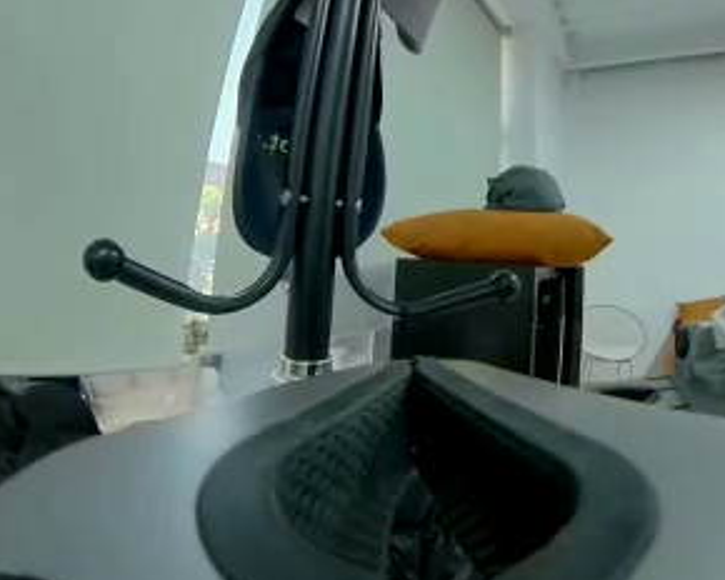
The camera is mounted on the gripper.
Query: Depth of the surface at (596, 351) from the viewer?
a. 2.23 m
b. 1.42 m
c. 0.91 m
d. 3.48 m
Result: a
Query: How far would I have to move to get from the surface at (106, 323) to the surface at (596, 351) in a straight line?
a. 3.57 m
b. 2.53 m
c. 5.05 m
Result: b
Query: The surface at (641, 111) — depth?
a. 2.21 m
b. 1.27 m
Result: a
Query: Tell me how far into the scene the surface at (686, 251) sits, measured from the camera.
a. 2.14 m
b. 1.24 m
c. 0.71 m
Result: a
